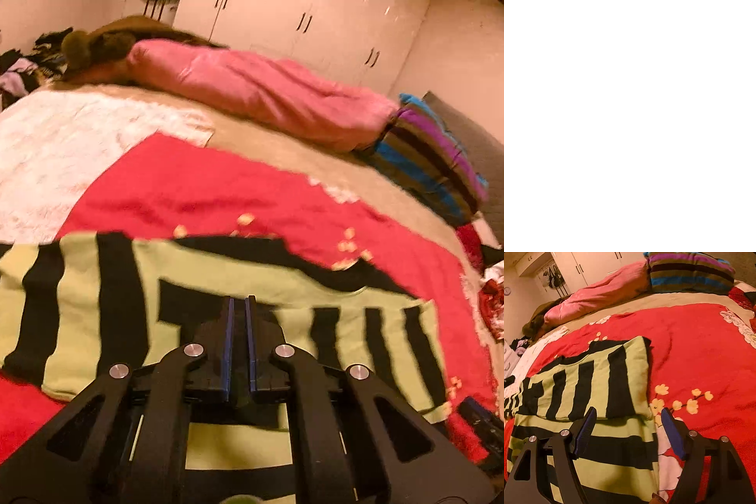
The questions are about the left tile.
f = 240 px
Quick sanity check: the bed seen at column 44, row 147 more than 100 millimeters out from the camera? yep
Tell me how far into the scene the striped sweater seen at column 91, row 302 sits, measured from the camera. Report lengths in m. 0.166 meters
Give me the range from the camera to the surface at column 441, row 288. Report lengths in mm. 393 millimeters
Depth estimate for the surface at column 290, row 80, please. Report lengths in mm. 577 millimeters
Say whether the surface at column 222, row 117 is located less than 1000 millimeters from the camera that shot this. yep
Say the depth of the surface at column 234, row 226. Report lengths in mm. 291 millimeters
